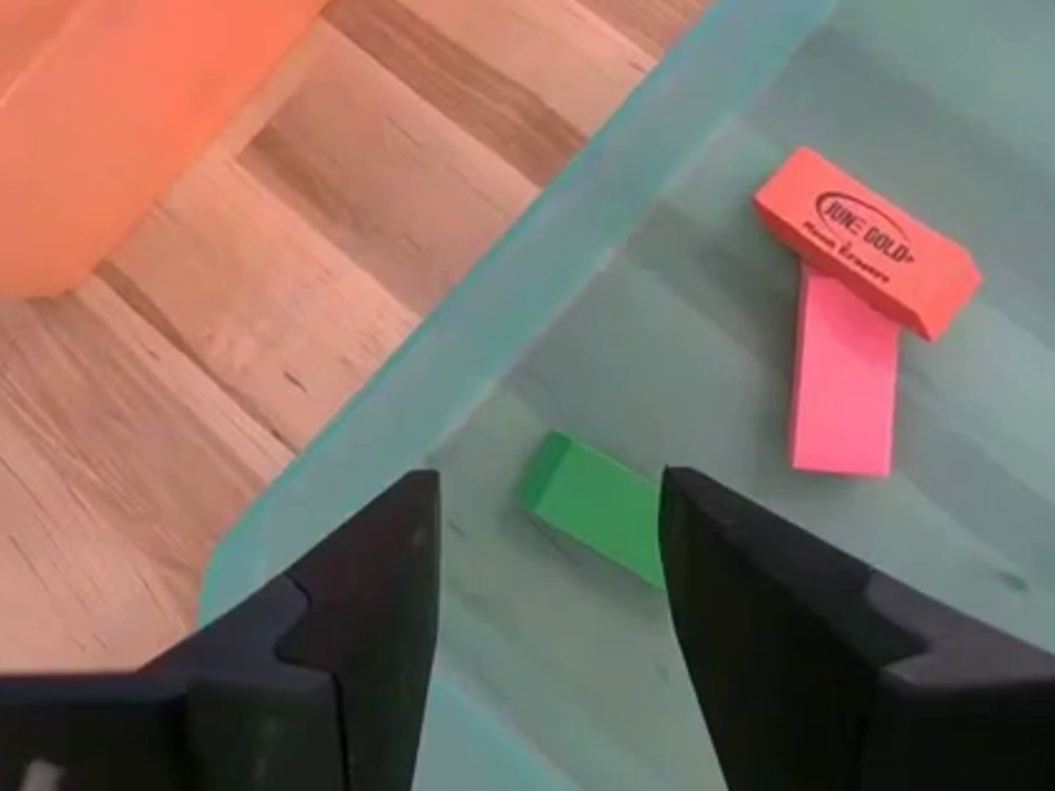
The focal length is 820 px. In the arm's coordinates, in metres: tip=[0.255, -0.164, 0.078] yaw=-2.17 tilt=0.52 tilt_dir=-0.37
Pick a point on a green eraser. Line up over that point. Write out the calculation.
Green eraser: pixel (581, 490)
Where the gripper would land: (572, 494)
Gap right in the image ≈ 0.002 m
Gap up in the image ≈ 0.001 m
Image right, in the arm's axes = (cos(yaw), sin(yaw)) = (cos(-2.17), sin(-2.17)) = (-0.564, -0.826)
Image up, in the arm's axes = (-sin(yaw), cos(yaw)) = (0.826, -0.564)
Move = gap right · image right + gap up · image up = 0.002 · (-0.564, -0.826) + 0.001 · (0.826, -0.564) = (0.000, -0.002) m
Target = tip + move = (0.255, -0.164) + (0.000, -0.002) = (0.255, -0.166) m
Length of the move = √(0.000² + (-0.002)²) = 0.002 m
Lined up before moving (within 0.02 m)? 0.002 < 0.02, so yes
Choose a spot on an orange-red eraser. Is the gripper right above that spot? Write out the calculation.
Orange-red eraser: pixel (910, 272)
Where the gripper would land: (572, 494)
Gap right in the image ≈ 0.075 m
Gap up in the image ≈ 0.049 m
Image right, in the arm's axes = (cos(yaw), sin(yaw)) = (cos(-2.17), sin(-2.17)) = (-0.564, -0.826)
Image up, in the arm's axes = (-sin(yaw), cos(yaw)) = (0.826, -0.564)
Move = gap right · image right + gap up · image up = 0.075 · (-0.564, -0.826) + 0.049 · (0.826, -0.564) = (-0.002, -0.090) m
Target = tip + move = (0.255, -0.164) + (-0.002, -0.090) = (0.253, -0.254) m
Length of the move = √((-0.002)² + (-0.090)²) = 0.090 m
Lined up (within 0.02 m)? 0.090 ≥ 0.02, so no
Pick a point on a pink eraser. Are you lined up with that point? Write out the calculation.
Pink eraser: pixel (845, 387)
Where the gripper would land: (572, 494)
Gap right in the image ≈ 0.062 m
Gap up in the image ≈ 0.024 m
Image right, in the arm's axes = (cos(yaw), sin(yaw)) = (cos(-2.17), sin(-2.17)) = (-0.564, -0.826)
Image up, in the arm's axes = (-sin(yaw), cos(yaw)) = (0.826, -0.564)
Move = gap right · image right + gap up · image up = 0.062 · (-0.564, -0.826) + 0.024 · (0.826, -0.564) = (-0.015, -0.065) m
Target = tip + move = (0.255, -0.164) + (-0.015, -0.065) = (0.240, -0.229) m
Length of the move = √((-0.015)² + (-0.065)²) = 0.067 m
Lined up (within 0.02 m)? 0.067 ≥ 0.02, so no
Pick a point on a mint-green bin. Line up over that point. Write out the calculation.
Mint-green bin: pixel (1011, 56)
Where the gripper would land: (572, 494)
Gap right in the image ≈ 0.107 m
Gap up in the image ≈ 0.104 m
Image right, in the arm's axes = (cos(yaw), sin(yaw)) = (cos(-2.17), sin(-2.17)) = (-0.564, -0.826)
Image up, in the arm's axes = (-sin(yaw), cos(yaw)) = (0.826, -0.564)
Move = gap right · image right + gap up · image up = 0.107 · (-0.564, -0.826) + 0.104 · (0.826, -0.564) = (0.026, -0.147) m
Target = tip + move = (0.255, -0.164) + (0.026, -0.147) = (0.281, -0.311) m
Length of the move = √(0.026² + (-0.147)²) = 0.149 m
Lined up before moving (within 0.02 m)? 0.149 ≥ 0.02, so no
